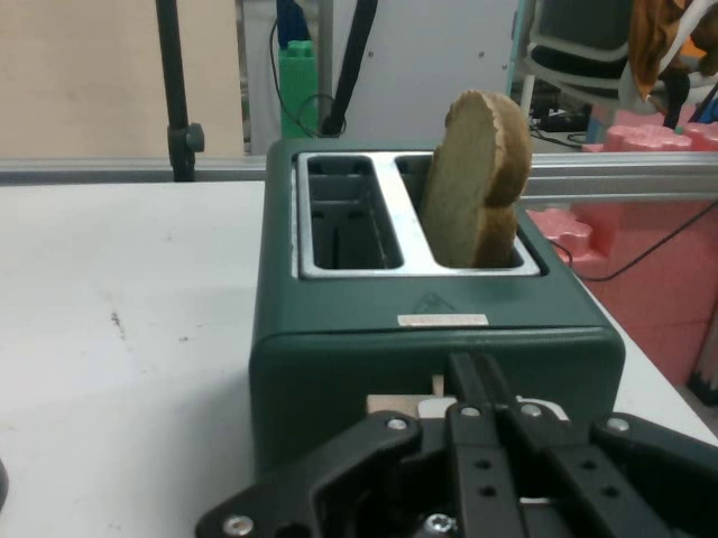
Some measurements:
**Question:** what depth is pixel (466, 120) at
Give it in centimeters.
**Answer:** It's 31.0 centimeters away.

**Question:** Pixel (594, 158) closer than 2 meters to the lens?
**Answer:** Yes.

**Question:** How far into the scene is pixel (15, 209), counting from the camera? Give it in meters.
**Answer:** That's 0.682 meters.

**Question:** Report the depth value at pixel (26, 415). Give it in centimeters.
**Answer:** 41.7 centimeters or so.

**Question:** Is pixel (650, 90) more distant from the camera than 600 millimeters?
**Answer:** Yes.

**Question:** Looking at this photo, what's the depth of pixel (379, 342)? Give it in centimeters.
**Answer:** Somewhere near 21.6 centimeters.

